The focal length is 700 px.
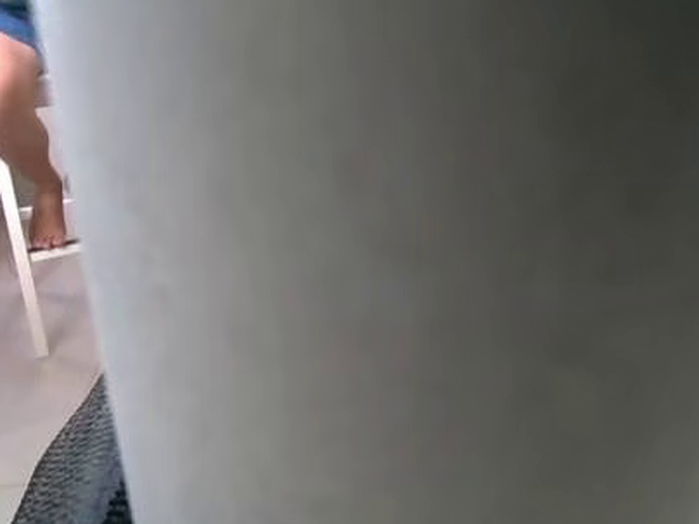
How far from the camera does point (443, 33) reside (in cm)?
4.9

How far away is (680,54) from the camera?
5.0cm

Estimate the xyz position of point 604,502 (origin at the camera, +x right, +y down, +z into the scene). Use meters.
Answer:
(0.020, 0.019, 0.060)

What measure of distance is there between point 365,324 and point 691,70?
29 millimetres

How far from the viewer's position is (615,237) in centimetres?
5.2

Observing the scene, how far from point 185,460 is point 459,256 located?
0.030 m

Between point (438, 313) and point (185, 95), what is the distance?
2.5 cm

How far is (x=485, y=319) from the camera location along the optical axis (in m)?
0.053

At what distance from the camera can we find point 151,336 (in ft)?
0.196

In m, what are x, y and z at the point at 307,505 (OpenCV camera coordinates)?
(-0.004, 0.020, 0.060)

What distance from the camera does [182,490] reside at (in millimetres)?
63

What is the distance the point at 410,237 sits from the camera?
0.052 meters

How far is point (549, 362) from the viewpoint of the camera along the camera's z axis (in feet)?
0.179

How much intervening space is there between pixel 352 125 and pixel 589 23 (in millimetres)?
17

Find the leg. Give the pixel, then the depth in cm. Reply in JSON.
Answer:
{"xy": [424, 237], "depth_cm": 5.2}
